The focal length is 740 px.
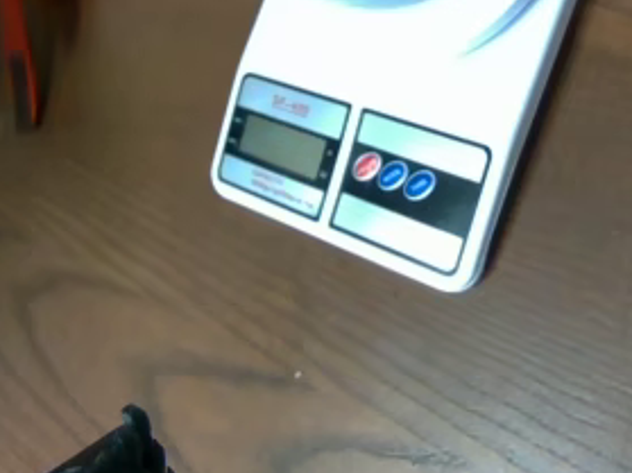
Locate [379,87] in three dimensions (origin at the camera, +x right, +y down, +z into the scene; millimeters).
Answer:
(28, -66, 321)

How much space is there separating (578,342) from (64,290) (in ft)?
0.98

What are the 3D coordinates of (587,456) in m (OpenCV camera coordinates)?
(0.104, 0.085, 0.271)

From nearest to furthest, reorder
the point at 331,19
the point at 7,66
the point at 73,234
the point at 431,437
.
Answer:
the point at 431,437 → the point at 331,19 → the point at 73,234 → the point at 7,66

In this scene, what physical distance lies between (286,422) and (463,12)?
20.1 centimetres

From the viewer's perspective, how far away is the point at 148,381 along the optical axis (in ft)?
1.34

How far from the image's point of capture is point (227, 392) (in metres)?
0.38

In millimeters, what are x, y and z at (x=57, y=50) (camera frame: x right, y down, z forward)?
(-157, -117, 490)

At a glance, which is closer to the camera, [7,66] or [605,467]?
[605,467]

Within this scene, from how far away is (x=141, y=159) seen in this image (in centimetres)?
43.4

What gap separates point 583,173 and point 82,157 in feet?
0.99

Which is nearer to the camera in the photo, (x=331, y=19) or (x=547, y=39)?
(x=547, y=39)

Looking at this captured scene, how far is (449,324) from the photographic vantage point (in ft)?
1.02

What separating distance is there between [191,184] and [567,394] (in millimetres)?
227

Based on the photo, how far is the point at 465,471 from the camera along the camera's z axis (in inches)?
11.79

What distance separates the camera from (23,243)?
48.2cm

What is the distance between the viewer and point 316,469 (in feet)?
1.12

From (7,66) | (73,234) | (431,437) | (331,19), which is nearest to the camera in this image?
(431,437)

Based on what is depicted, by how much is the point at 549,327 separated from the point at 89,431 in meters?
0.26

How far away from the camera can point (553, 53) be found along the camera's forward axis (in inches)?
11.14

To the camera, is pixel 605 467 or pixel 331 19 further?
pixel 331 19

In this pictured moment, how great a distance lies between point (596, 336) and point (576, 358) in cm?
1.2

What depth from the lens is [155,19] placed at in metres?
0.44
